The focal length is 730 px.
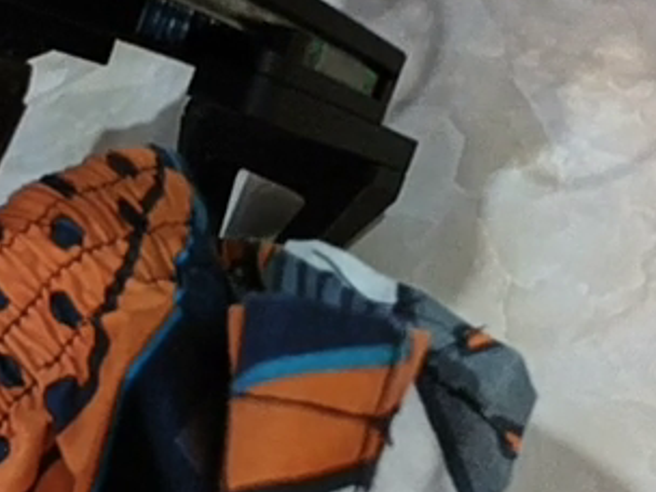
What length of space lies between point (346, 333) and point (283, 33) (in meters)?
0.072

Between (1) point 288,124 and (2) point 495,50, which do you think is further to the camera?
(2) point 495,50

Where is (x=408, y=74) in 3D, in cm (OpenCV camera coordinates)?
(2.7, -5.7, 24.0)

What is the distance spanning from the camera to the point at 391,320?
89mm

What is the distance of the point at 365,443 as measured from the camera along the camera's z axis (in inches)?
3.15

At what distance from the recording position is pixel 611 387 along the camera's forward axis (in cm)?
16.5

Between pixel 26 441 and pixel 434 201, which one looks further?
pixel 434 201

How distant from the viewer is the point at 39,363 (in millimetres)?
94

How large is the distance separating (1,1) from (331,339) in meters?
0.089

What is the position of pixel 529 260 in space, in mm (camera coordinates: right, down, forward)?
(53, 4, 189)

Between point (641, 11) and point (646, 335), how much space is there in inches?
4.57

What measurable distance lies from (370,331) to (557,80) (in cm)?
16.1

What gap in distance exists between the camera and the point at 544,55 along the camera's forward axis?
0.739 ft

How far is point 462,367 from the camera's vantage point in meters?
0.087

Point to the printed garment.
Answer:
(104, 486)

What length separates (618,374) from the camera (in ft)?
0.544

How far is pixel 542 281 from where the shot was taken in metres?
0.185
